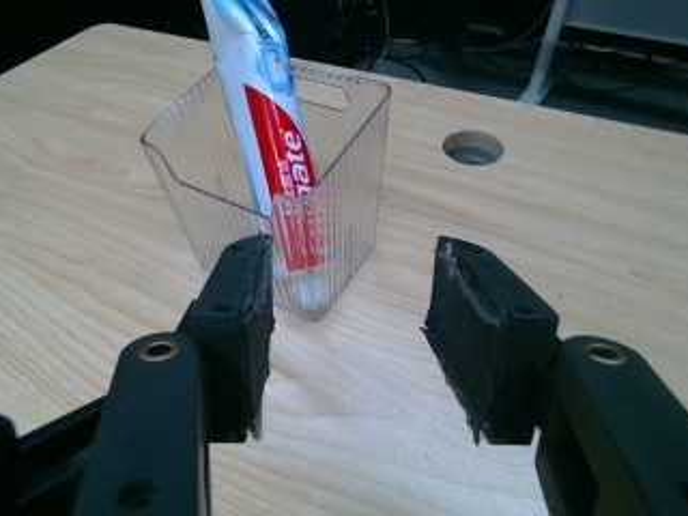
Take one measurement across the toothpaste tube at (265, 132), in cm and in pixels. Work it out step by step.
Real size ≈ 3.7 cm
Edges: (237, 140), (302, 124)
Size in the image = √((302 − 237)² + (140 − 124)²) = 67 px
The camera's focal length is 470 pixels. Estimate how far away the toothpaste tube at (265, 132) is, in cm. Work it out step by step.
Depth = focal length × real size / size in the image = 470 × 3.7 / 67 = 26.0 cm
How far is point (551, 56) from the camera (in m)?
1.429
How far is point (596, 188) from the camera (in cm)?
34.5
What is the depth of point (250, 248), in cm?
9.6
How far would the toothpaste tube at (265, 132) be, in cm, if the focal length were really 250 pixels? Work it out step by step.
Depth = focal length × real size / size in the image = 250 × 3.7 / 67 = 13.8 cm
